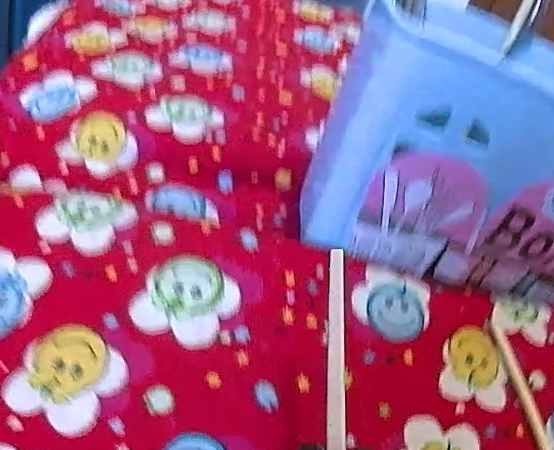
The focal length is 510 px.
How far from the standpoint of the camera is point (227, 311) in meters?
0.189

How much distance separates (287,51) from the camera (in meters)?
0.369

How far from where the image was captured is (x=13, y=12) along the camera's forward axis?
1.890 feet

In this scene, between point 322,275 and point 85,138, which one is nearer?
point 322,275

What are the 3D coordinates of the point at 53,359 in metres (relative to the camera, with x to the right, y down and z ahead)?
(-0.076, 0.042, 0.158)

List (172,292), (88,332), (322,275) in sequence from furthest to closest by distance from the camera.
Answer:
(322,275), (172,292), (88,332)

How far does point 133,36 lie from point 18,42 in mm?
402

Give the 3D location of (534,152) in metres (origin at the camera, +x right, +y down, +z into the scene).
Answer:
(0.098, -0.032, 0.182)

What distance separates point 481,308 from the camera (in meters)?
0.224

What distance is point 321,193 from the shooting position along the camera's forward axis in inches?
8.79

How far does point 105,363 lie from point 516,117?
16.9 centimetres

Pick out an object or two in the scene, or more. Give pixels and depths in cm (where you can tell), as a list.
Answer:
- pale chopstick (336, 357)
- red flowered tablecloth (61, 341): 16.3 cm
- light blue utensil box (483, 157): 18.7 cm

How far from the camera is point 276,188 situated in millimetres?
270

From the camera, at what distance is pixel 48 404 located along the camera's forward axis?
0.145 meters

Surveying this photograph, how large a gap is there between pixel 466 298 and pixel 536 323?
0.042 meters

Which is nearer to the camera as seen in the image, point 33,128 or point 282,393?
point 282,393

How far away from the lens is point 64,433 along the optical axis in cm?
14.0

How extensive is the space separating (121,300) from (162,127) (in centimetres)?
11.3
